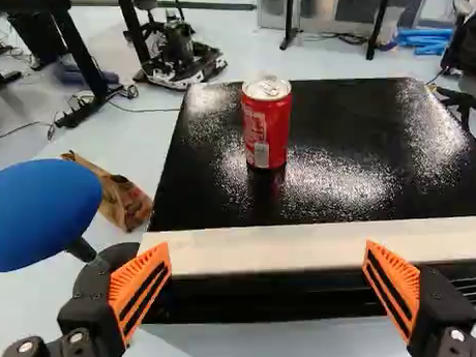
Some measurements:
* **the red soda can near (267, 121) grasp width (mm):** 56
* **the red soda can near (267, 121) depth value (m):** 0.28
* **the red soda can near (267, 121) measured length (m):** 0.11
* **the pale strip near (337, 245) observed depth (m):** 0.26
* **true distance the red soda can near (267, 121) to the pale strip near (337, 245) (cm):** 16
